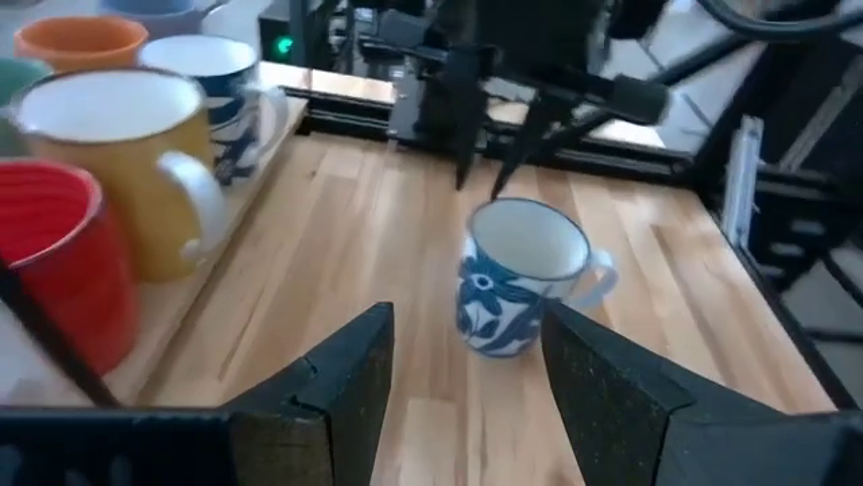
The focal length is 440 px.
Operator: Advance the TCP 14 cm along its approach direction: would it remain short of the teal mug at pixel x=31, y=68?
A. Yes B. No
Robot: A. Yes
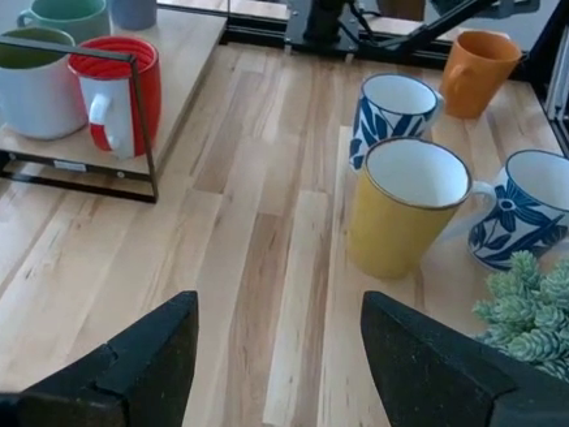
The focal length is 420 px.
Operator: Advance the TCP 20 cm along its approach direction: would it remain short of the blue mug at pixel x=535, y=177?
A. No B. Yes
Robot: B. Yes
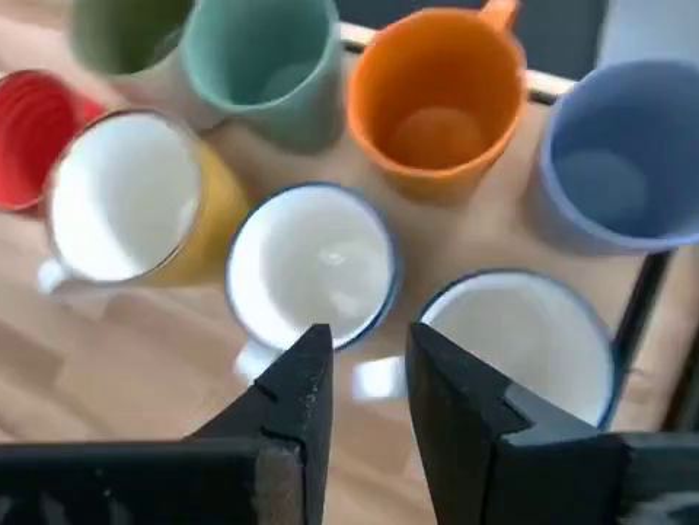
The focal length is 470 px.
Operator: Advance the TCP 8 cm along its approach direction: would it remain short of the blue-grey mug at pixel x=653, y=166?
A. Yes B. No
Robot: A. Yes
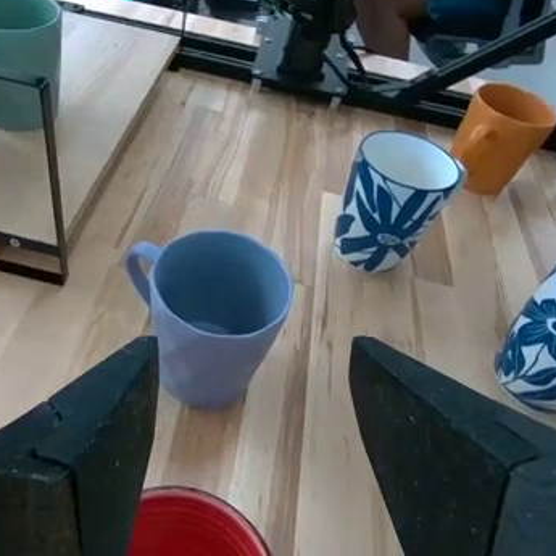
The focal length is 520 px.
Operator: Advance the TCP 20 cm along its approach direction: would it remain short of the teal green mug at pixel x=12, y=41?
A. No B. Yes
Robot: B. Yes
